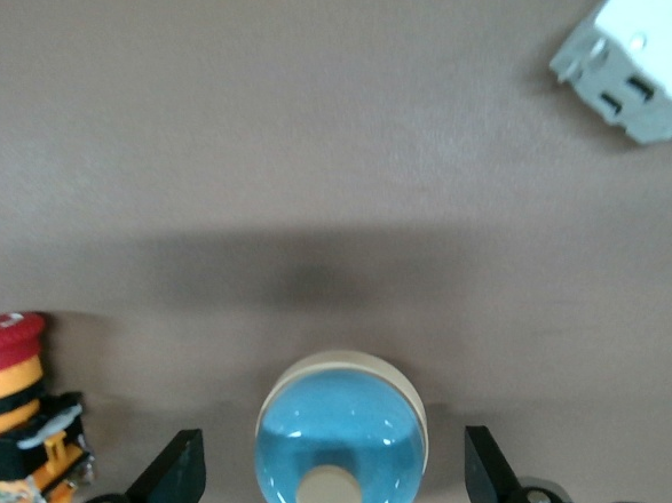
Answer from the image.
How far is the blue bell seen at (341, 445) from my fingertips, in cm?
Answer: around 2.8 cm
